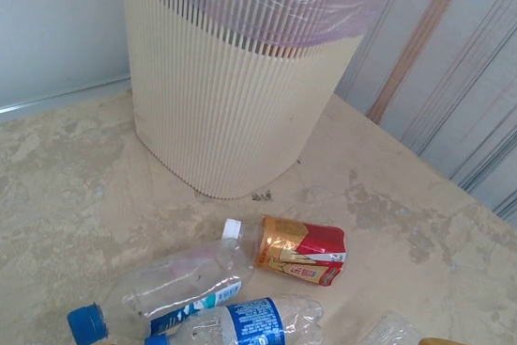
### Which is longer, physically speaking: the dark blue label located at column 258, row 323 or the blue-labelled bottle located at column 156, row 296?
the blue-labelled bottle

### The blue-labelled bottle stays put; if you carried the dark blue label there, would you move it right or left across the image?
left

